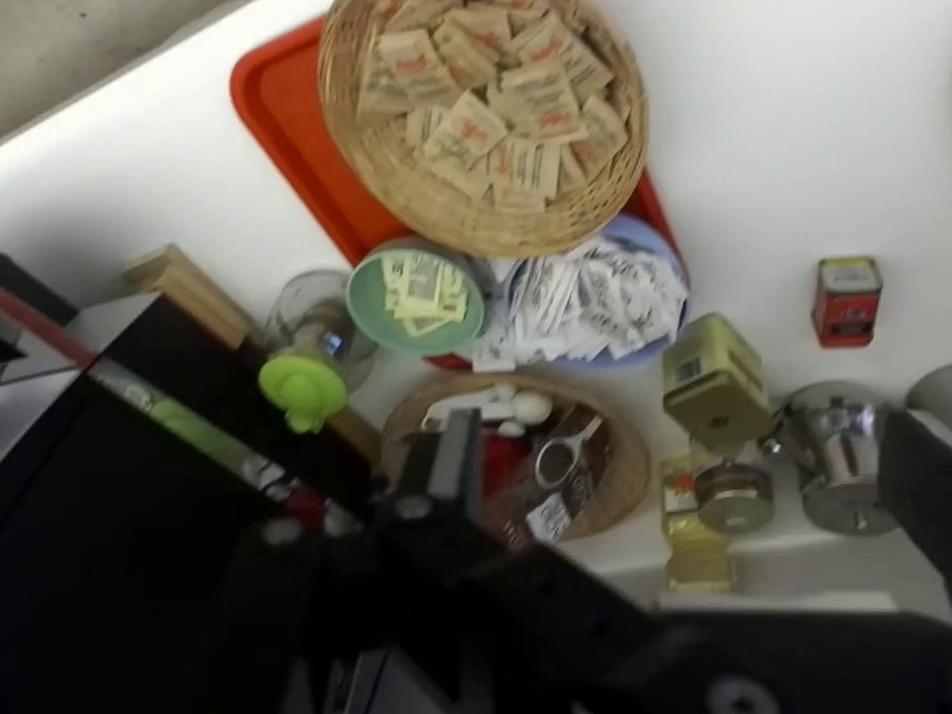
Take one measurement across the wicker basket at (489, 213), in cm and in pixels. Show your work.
True size ≈ 23.4 cm
Edge pixels: (328, 129), (649, 129)
Apparent size = 649 − 328 = 321 px
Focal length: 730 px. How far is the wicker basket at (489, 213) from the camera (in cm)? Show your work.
Distance from the camera = focal length × true size / apparent size = 730 × 23.4 / 321 = 53.2 cm
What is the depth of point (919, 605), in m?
0.672
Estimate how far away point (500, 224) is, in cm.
58.5
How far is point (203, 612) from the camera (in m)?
0.604
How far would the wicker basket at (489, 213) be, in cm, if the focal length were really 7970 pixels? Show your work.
Distance from the camera = focal length × true size / apparent size = 7970 × 23.4 / 321 = 581.0 cm
